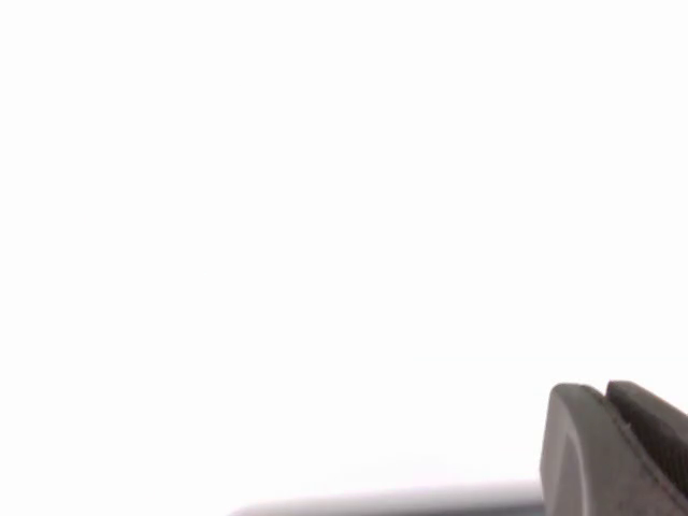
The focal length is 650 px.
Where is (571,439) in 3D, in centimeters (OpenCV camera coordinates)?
(3.4, 2.6, 9.9)

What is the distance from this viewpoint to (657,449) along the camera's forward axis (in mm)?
95

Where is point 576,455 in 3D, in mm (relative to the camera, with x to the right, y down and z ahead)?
(33, 28, 96)

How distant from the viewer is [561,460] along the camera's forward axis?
106mm

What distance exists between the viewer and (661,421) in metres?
0.097

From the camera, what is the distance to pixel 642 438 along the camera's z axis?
0.097m

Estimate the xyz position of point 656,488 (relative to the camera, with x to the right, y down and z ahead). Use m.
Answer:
(0.038, 0.028, 0.081)

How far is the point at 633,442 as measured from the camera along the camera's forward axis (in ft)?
0.301

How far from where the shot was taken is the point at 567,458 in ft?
0.336

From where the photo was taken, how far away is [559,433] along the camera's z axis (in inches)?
4.25

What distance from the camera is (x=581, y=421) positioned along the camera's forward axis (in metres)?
0.098

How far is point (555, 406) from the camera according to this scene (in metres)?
0.111
